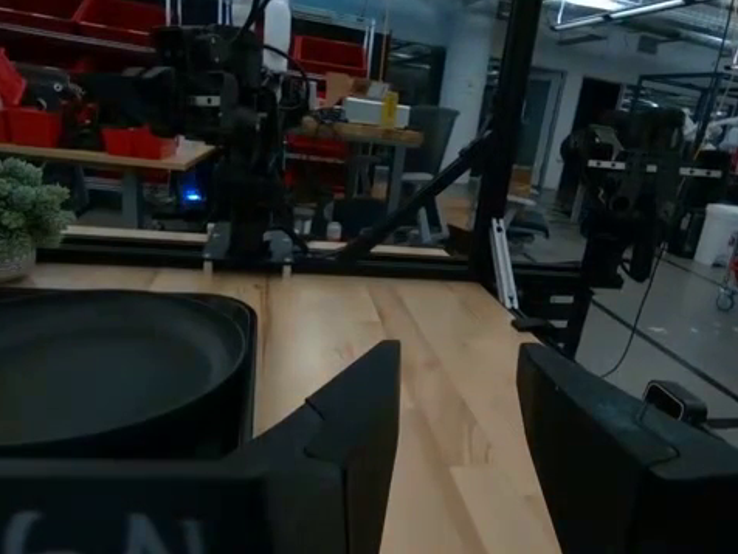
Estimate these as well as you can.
<question>depth of the spot at (658, 67)
Give it in feet.</question>
<answer>The camera is 16.4 feet from the spot at (658, 67).</answer>
<question>When you look at this picture and think about how far things are from the camera, which would you say is nearer, the spot at (700, 76) or the spot at (707, 385)?</question>
<answer>Pretty sure it's the spot at (707, 385).</answer>
<question>Camera-to-plate at (62, 363) range (feet)?</question>
<answer>The depth is 1.5 feet.</answer>
<question>Which has more distance from the camera: the spot at (90, 67) or the spot at (172, 393)?</question>
<answer>The spot at (90, 67), by depth.</answer>
<question>For this image, determine the depth of the spot at (56, 204). Give it in feet.</question>
<answer>2.0 feet from the camera.</answer>
<question>The spot at (326, 115) — depth (feet)?</question>
<answer>That's 7.2 feet.</answer>
<question>need distance the spot at (90, 67) to the plate at (62, 363)
Give it in feet.</question>
<answer>Estimated: 13.1 feet.</answer>
